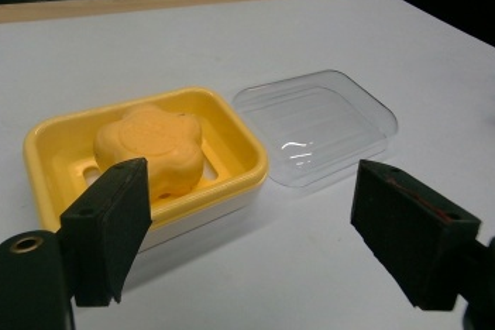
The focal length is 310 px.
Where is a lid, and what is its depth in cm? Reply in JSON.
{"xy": [318, 124], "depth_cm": 27.4}
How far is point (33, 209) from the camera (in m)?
0.184
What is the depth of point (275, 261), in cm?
18.4
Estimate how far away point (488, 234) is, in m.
0.220
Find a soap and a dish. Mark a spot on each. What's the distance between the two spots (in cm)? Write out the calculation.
Soap: pixel (151, 145), depth ≈ 16.8 cm
Dish: pixel (233, 124), depth ≈ 20.9 cm
Offset across the image ≈ 4.9 cm
Depth offset = 20.9 - 16.8 = 4.1 cm
Distance = sqrt(offset across the image^2 + depth offset^2) = sqrt(4.9^2 + 4.1^2) = 6.4 cm
